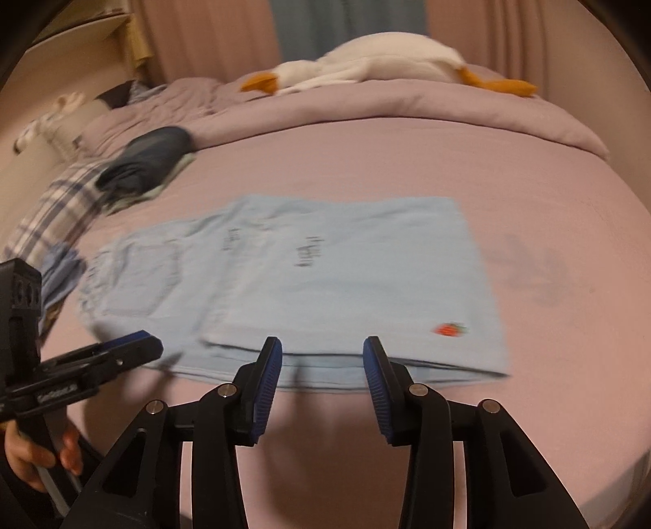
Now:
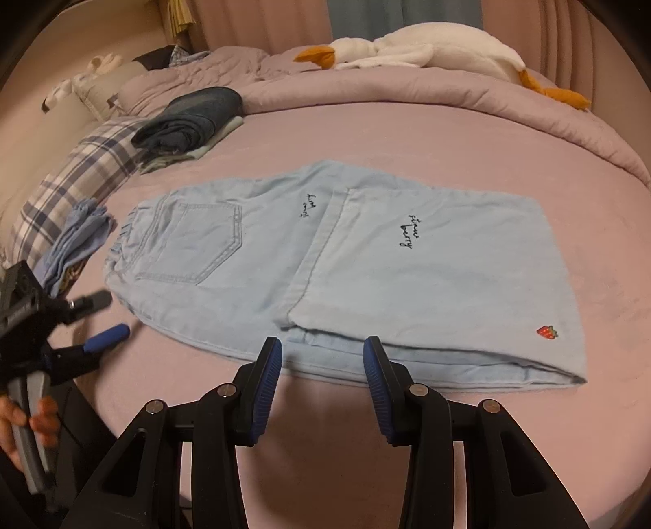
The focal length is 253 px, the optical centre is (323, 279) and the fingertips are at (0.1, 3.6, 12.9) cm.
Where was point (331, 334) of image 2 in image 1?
[240, 348]
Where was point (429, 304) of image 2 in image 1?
[321, 314]
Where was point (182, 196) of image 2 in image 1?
[136, 239]
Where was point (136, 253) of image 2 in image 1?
[102, 292]
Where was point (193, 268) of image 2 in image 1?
[145, 302]
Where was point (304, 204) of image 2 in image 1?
[226, 238]
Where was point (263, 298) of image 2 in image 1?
[194, 322]
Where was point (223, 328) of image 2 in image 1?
[167, 351]
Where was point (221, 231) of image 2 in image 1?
[164, 268]
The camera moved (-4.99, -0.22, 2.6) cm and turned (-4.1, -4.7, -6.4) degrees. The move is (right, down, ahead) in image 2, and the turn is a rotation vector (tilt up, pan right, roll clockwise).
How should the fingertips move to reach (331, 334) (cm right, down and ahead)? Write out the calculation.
Same point in image 1: (240, 348)
Lens distortion: too large to triangulate
Depth ~ 13.6 cm
Right of the camera = (x - centre x) * depth / focal length = (331 - 323) * 13.6 / 253 = 0.4 cm
Down from the camera = (y - centre y) * depth / focal length = (334 - 279) * 13.6 / 253 = 3.0 cm
Offset = (right, down, depth) - fingertips = (0.4, 3.0, 13.6) - (0.1, 3.6, 12.9) = (0.3, -0.6, 0.7) cm
Between the fingers? maybe
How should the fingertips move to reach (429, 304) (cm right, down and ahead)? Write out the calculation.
Same point in image 1: (321, 314)
Lens distortion: too large to triangulate
Depth ~ 13.2 cm
Right of the camera ~ 5.9 cm
Down from the camera ~ 1.4 cm
Offset = (right, down, depth) - fingertips = (5.9, 1.4, 13.2) - (0.1, 3.6, 12.9) = (5.8, -2.2, 0.3) cm
Between the fingers? no
